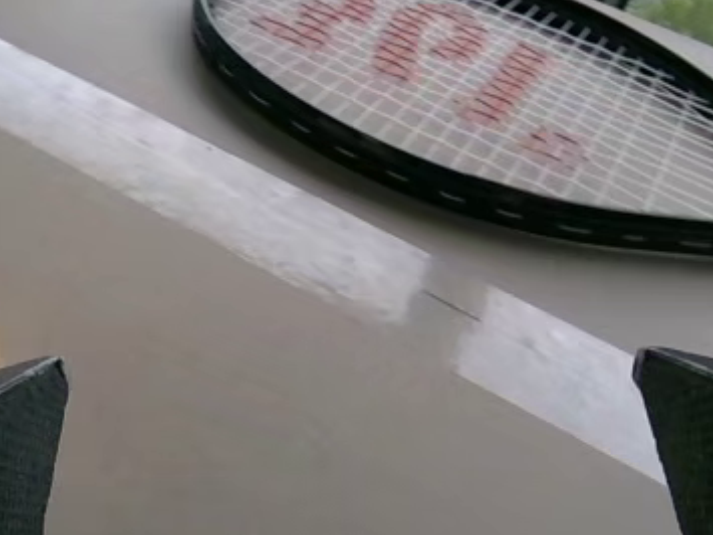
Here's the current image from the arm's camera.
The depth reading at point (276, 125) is 38.0 centimetres.
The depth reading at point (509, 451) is 26.9 centimetres.
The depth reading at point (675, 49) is 51.3 centimetres.
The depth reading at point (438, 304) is 32.0 centimetres.
